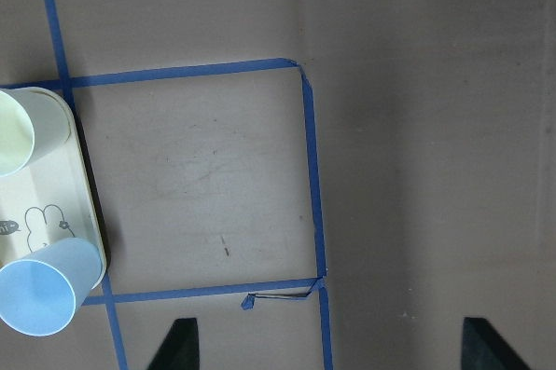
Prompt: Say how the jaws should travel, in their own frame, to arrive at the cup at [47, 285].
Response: 28.0 centimetres left, then 9.5 centimetres down, then 28.0 centimetres forward.

